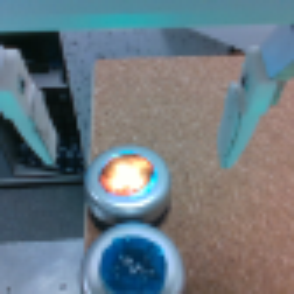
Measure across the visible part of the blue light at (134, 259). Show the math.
True size ~ 6.0 cm
Edges: (85, 259), (180, 259)
Size in pixels = 180 - 85 = 95 px
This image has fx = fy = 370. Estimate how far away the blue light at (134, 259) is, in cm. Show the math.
Depth = focal length * true size / size in pixels = 370 * 6.0 / 95 = 23.4 cm
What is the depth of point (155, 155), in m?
0.297
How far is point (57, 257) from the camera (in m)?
0.708
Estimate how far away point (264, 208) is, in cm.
31.0
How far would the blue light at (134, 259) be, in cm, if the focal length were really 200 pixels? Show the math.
Depth = focal length * true size / size in pixels = 200 * 6.0 / 95 = 12.6 cm
